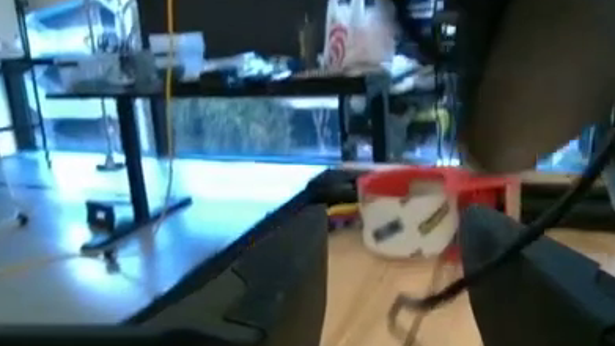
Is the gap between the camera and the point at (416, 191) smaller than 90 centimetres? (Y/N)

Y

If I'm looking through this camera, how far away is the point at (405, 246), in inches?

It's roughly 16.1 inches from the lens.

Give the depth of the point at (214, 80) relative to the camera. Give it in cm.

Roughly 204.4 centimetres from the viewpoint.

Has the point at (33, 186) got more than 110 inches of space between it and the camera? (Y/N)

Y

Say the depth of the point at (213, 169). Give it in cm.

The depth is 376.1 centimetres.

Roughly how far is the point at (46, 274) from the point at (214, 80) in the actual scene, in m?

The distance is about 1.172 metres.

